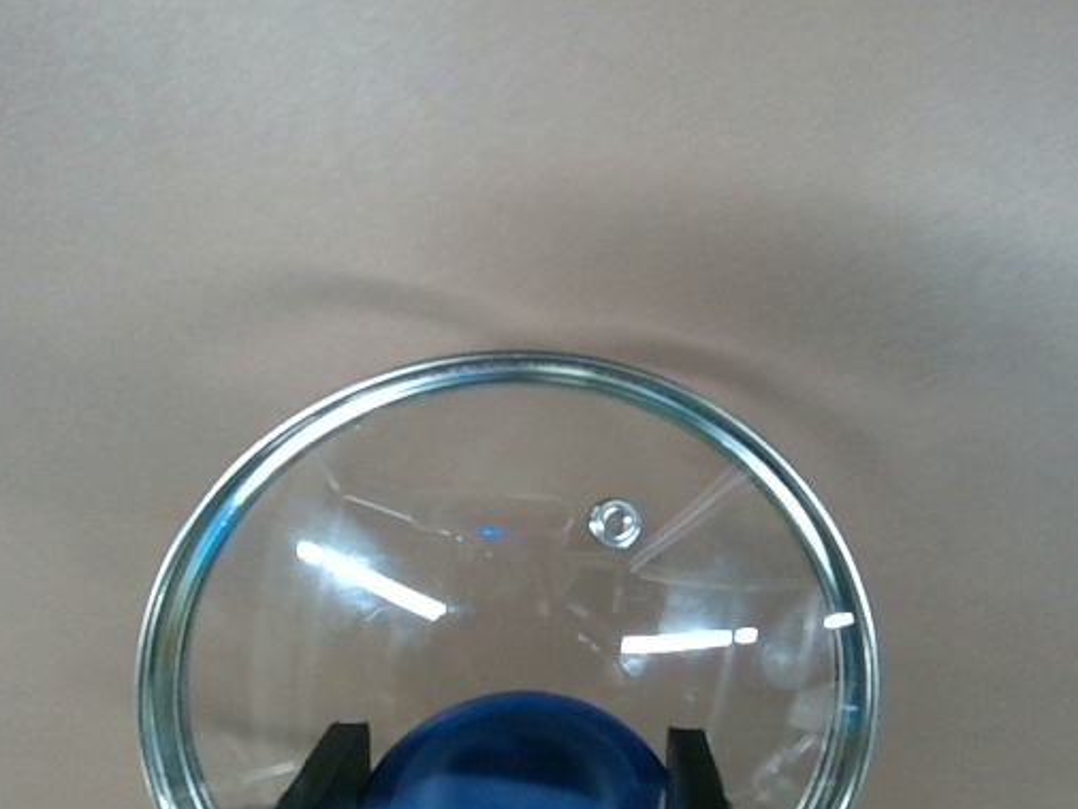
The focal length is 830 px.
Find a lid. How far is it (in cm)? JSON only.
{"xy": [468, 528], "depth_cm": 26.9}
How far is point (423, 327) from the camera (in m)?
0.254
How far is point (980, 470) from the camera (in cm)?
27.5
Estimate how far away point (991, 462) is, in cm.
27.3
